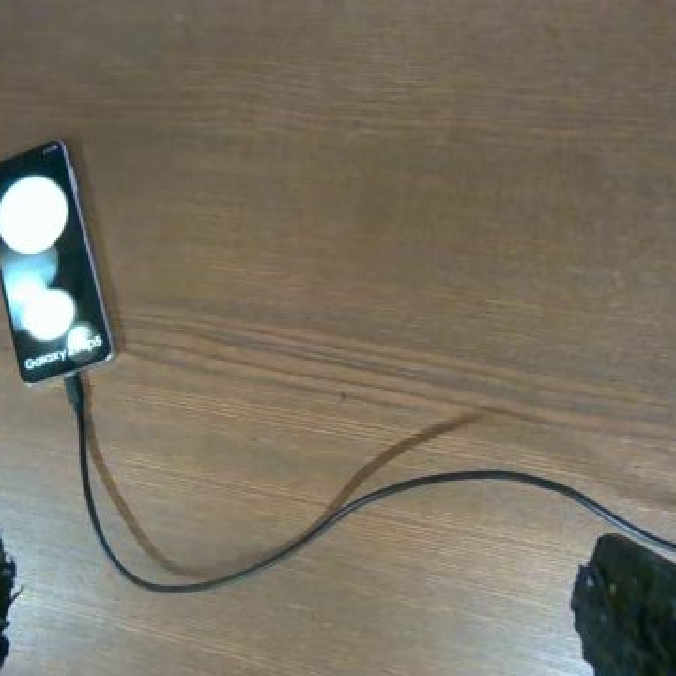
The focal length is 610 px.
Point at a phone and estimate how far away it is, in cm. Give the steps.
Location: (29, 184)
Edge pixels: (19, 154), (70, 372)
Span in pixels = sqrt((70 - 19)**2 + (372 - 154)**2) = 224 px
True span ~ 16.5 cm
Distance = focal length * true span / span in pixels = 610 * 16.5 / 224 = 44.9 cm
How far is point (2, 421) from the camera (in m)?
0.424
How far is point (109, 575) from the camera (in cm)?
39.6
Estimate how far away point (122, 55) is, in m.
0.443
